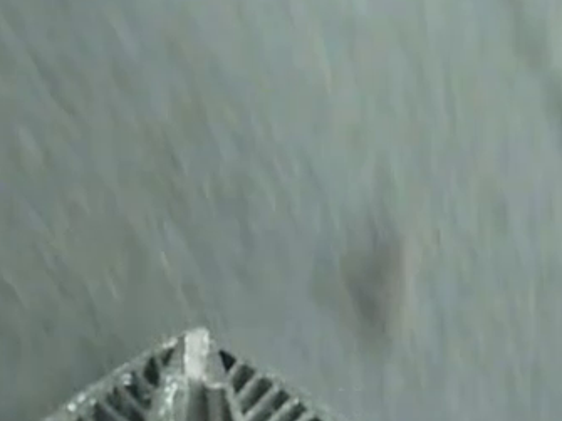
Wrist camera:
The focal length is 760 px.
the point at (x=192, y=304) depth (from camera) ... 16.6 centimetres.
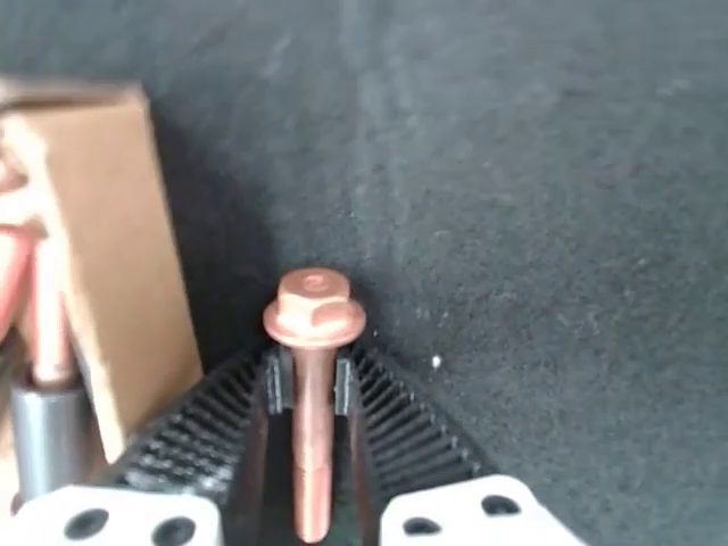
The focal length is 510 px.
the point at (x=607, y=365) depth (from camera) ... 13.5 centimetres.
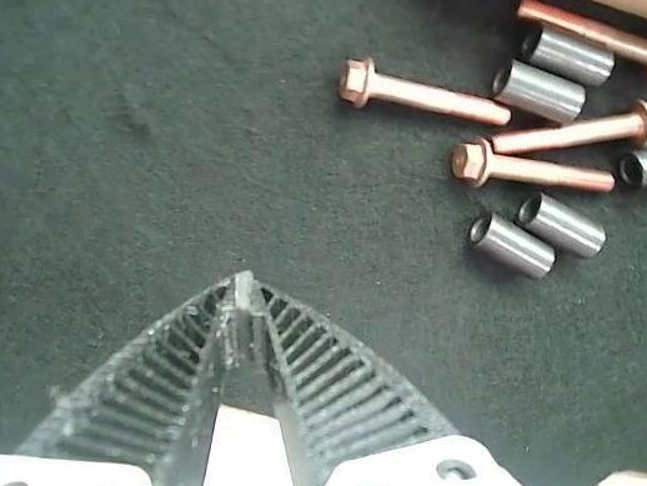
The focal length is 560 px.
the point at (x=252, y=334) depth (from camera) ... 12.0 centimetres.
